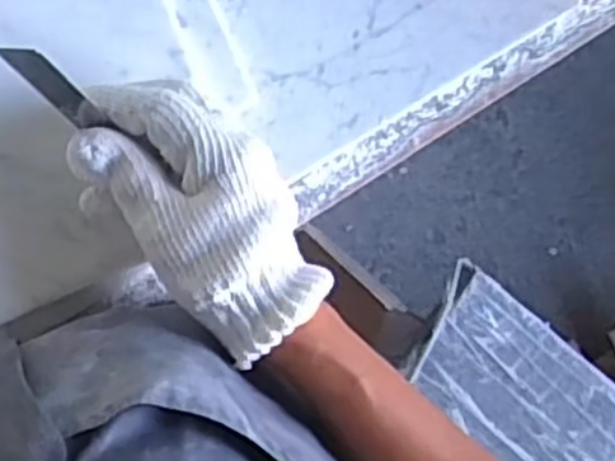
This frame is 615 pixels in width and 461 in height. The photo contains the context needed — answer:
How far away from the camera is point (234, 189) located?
0.364 m

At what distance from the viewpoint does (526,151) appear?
1.426 meters

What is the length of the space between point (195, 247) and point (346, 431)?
0.101 m

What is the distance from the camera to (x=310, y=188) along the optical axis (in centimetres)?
48.1

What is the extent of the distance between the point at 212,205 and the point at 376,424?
0.376 feet

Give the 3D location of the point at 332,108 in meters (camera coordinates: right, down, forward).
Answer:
(0.011, -0.068, 0.467)

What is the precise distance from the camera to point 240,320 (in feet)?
1.213

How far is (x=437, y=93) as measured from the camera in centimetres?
49.2

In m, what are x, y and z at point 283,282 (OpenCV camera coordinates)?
(-0.013, 0.021, 0.374)

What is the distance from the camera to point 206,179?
36.4cm

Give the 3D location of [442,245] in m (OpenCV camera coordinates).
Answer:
(0.200, 0.018, 1.402)

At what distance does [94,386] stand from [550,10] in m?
0.333

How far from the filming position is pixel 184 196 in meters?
0.367

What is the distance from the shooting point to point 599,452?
73.7 cm

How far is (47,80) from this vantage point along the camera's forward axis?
349 mm
